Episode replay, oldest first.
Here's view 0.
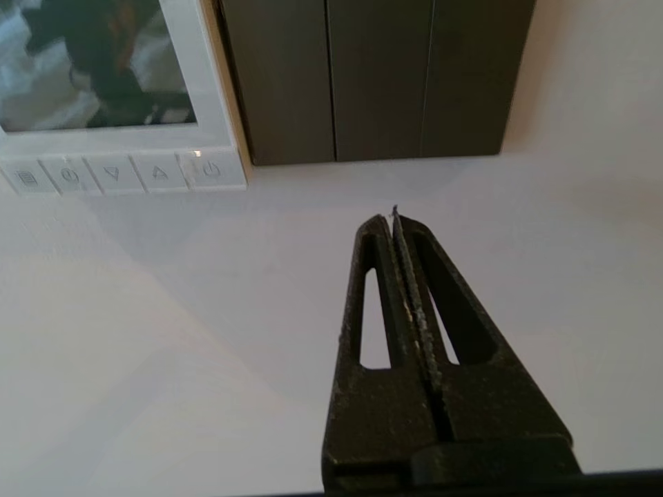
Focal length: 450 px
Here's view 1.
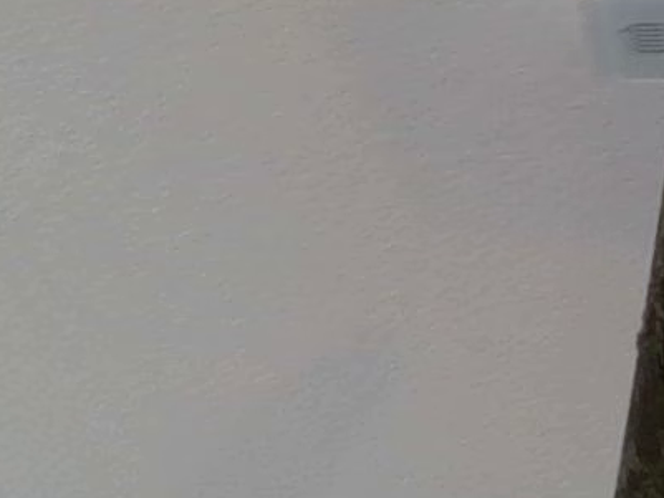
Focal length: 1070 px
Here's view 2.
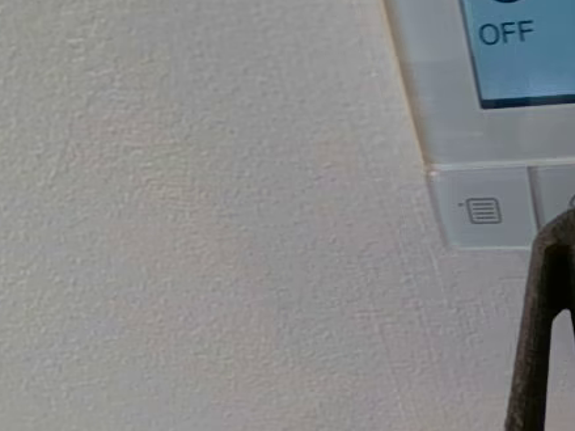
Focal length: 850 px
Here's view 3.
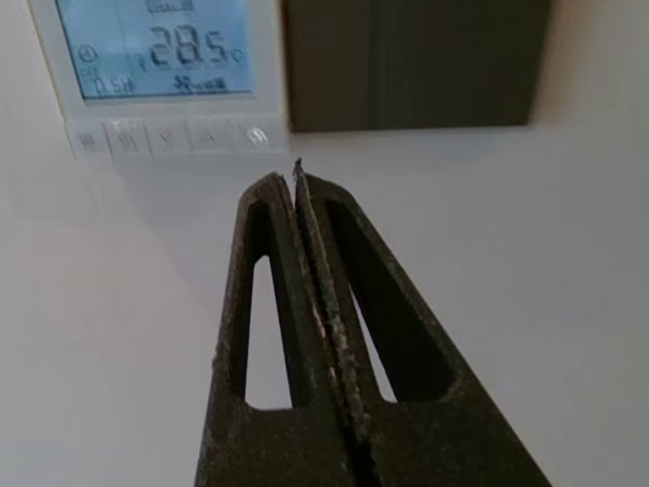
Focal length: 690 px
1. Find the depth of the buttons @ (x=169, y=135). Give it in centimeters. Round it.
24 cm.
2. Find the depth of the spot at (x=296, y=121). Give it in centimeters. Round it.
24 cm from the camera.
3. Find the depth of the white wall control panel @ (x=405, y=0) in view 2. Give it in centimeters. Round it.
Looks like 11 cm.
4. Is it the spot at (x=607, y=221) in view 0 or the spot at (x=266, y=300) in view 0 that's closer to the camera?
The spot at (x=607, y=221) in view 0, I think.
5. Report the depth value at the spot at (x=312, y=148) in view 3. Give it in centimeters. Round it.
I'd estimate 26 cm.
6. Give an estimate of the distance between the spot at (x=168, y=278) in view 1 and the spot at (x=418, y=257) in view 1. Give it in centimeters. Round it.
Best guess: 5 cm.
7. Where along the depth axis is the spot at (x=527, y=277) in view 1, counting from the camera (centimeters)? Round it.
Close to 20 cm.
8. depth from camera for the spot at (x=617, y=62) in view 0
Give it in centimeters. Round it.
About 13 cm.
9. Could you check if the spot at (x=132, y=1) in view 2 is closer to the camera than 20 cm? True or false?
true
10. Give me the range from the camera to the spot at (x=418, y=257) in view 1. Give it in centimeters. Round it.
Maybe 20 cm.
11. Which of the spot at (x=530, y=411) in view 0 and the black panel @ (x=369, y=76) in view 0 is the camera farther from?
I think the black panel @ (x=369, y=76) in view 0.
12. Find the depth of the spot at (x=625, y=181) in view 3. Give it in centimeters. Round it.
Looks like 26 cm.
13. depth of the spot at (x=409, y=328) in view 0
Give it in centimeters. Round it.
The spot at (x=409, y=328) in view 0 sits about 9 cm away.
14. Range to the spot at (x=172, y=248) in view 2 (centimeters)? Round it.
That's 17 cm.
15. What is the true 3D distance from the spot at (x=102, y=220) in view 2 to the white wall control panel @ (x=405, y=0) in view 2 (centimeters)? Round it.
roughly 9 cm
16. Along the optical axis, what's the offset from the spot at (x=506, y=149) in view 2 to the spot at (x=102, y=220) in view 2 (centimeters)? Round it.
Roughly 6 cm.
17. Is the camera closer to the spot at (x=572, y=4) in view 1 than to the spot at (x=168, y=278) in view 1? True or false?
true
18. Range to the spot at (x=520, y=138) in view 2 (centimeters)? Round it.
It's 12 cm away.
